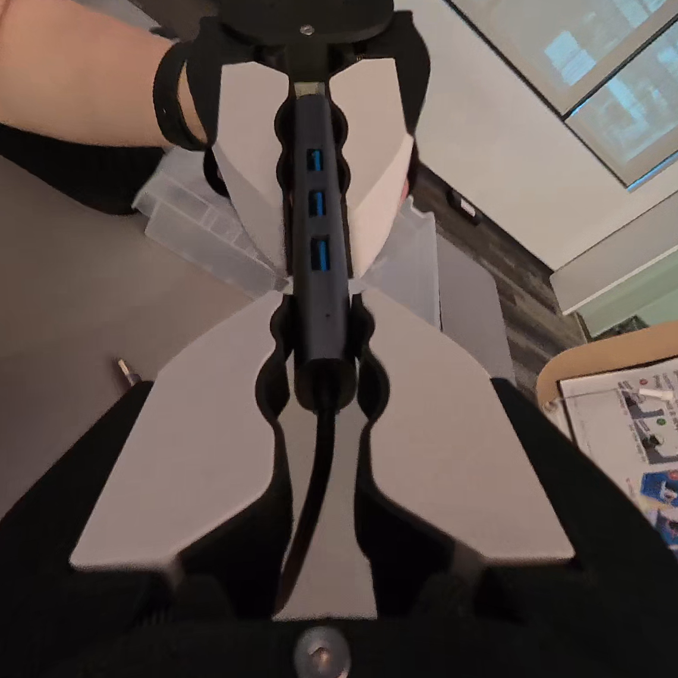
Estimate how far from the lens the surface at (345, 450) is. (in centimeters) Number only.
45
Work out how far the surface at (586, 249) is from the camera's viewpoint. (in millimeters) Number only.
3473
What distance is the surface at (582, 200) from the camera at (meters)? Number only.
3.18
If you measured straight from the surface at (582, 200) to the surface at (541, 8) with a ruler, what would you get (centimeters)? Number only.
121
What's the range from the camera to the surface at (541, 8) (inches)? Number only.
97
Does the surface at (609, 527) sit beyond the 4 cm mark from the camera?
Yes.
